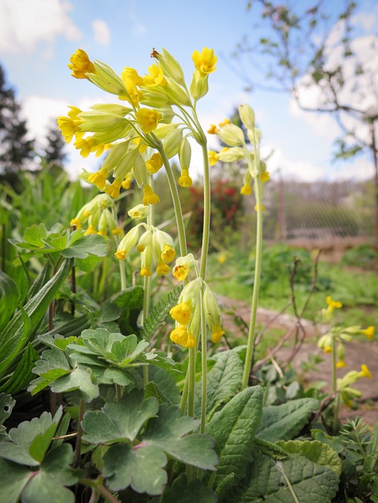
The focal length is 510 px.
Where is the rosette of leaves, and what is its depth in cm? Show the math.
Pixel: (93, 362)
Opposite edges: (33, 370), (164, 353)
Size in the image = sqrt((164 - 33)^2 + (370 - 353)^2) = 132 px
True size: about 6.4 cm
Depth = focal length * true size / size in the image = 510 * 6.4 / 132 = 24.7 cm
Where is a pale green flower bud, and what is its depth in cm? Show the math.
Pixel: (107, 79)
Opposite edges: (94, 64), (127, 93)
Size in the image = sqrt((127 - 94)^2 + (93 - 64)^2) = 44 px
True size: about 2.4 cm
Depth = focal length * true size / size in the image = 510 * 2.4 / 44 = 27.8 cm
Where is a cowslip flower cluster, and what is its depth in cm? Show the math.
Pixel: (138, 119)
Opposite edges: (86, 174), (212, 50)
Size in the image = sqrt((212 - 86)^2 + (174 - 50)^2) = 177 px
True size: about 9.6 cm
Depth = focal length * true size / size in the image = 510 * 9.6 / 177 = 27.7 cm
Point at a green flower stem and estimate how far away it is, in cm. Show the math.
Pixel: (256, 283)
Opposite edges: (242, 390), (257, 174)
Size in the image = sqrt((257 - 242)^2 + (390 - 174)^2) = 217 px
True size: about 14.1 cm
Depth = focal length * true size / size in the image = 510 * 14.1 / 217 = 33.1 cm
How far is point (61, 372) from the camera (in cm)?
24.6
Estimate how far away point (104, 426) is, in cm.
22.6
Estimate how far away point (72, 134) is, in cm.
27.6
